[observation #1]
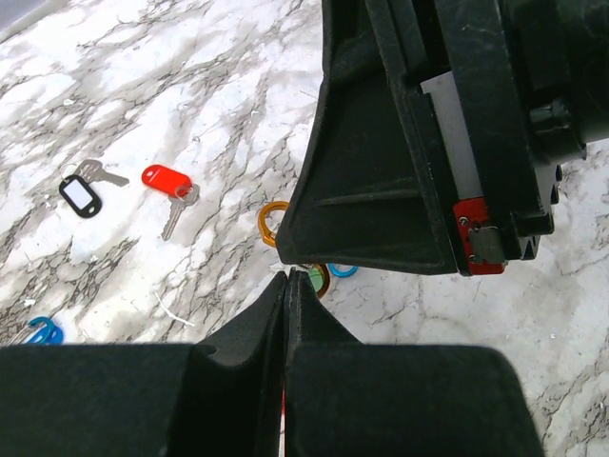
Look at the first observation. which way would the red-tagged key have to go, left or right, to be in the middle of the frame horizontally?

Right.

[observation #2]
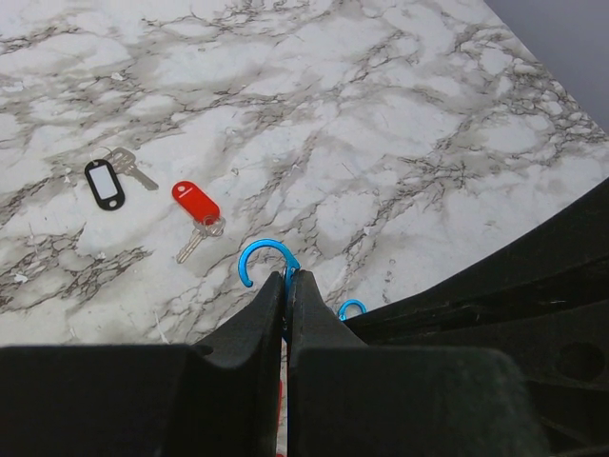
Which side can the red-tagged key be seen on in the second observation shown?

Left.

